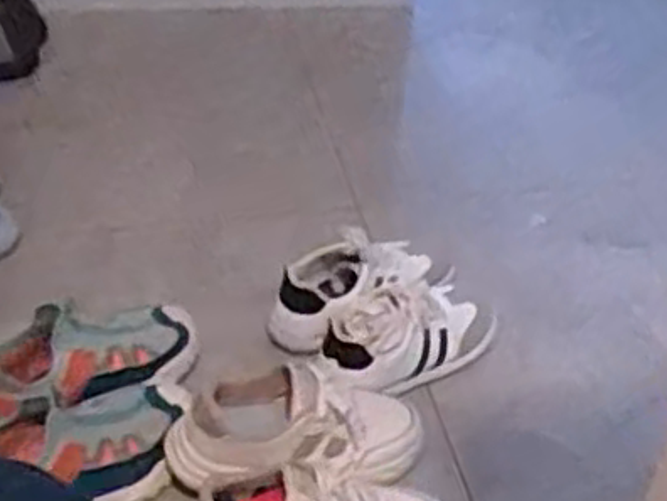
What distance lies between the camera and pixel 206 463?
37.94 inches

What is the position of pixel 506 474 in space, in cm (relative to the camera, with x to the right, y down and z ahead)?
(18.2, 23.5, 108.6)

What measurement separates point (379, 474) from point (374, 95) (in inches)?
33.29

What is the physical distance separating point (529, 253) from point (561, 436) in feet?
1.243

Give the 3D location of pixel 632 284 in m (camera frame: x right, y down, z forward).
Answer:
(0.362, 0.040, 1.255)

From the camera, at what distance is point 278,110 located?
1.681m

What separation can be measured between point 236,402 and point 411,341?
201 mm

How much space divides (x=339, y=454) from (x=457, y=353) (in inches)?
8.72

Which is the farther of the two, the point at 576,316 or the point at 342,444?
the point at 576,316

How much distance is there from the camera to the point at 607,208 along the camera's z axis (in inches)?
55.92

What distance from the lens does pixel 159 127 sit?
5.231 ft

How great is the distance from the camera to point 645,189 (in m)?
1.400

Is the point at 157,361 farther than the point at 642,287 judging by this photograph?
No

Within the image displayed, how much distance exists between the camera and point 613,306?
120.7 centimetres

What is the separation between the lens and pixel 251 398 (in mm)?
1018

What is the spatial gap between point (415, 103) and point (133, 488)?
0.891 m

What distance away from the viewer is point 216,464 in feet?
3.141

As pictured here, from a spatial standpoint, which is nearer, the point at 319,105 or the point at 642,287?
the point at 642,287

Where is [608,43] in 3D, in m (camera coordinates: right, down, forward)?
(0.427, -0.319, 1.636)

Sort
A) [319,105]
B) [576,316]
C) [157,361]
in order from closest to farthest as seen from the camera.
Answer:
[157,361] → [576,316] → [319,105]

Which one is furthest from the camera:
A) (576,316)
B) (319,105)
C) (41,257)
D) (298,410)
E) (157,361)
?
(319,105)

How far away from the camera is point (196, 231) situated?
1.337m

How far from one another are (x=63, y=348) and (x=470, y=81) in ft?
2.944
